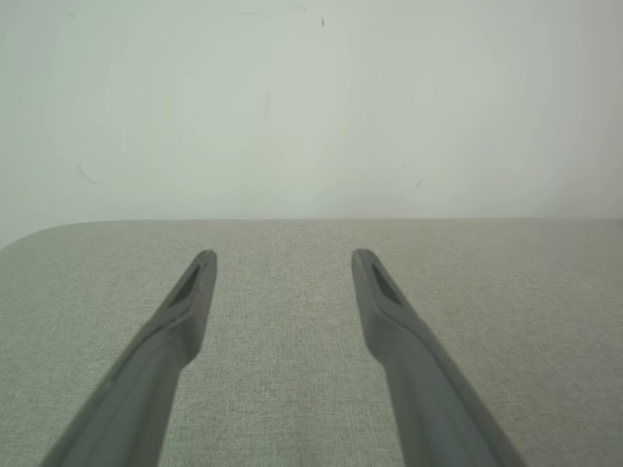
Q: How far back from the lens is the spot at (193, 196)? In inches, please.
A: 23.6in
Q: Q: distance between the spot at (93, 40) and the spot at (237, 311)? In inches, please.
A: 19.7in
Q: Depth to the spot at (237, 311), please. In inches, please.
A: 10.6in
